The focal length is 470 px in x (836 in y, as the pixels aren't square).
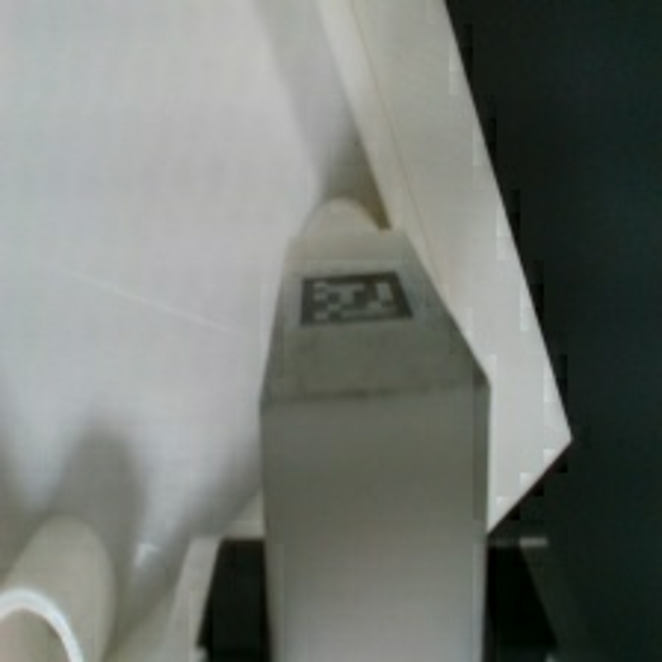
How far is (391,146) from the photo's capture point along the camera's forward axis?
12.5 cm

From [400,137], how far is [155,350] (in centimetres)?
9.1

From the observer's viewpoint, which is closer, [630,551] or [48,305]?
[48,305]

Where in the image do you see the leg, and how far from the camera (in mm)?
[370, 415], 60 mm

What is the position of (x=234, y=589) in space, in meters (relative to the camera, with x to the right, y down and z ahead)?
(-0.016, 0.024, 0.075)

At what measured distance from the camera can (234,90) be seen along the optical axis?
0.482 ft

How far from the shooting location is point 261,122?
0.149m

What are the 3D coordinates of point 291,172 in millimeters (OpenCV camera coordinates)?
(-14, -28, 151)

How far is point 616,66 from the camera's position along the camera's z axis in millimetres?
151

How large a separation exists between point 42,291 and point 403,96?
0.121m

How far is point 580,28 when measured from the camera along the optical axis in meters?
0.149

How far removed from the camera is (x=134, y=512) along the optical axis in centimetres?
16.5

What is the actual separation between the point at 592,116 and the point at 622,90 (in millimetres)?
10

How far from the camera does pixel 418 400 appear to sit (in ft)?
0.198

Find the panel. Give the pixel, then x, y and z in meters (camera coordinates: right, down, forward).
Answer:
(149, 267), at (-0.061, -0.011, 0.154)

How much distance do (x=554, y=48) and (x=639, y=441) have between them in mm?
86

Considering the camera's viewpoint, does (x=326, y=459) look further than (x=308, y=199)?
No

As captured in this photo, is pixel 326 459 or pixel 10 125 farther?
pixel 10 125

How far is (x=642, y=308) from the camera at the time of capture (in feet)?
0.531
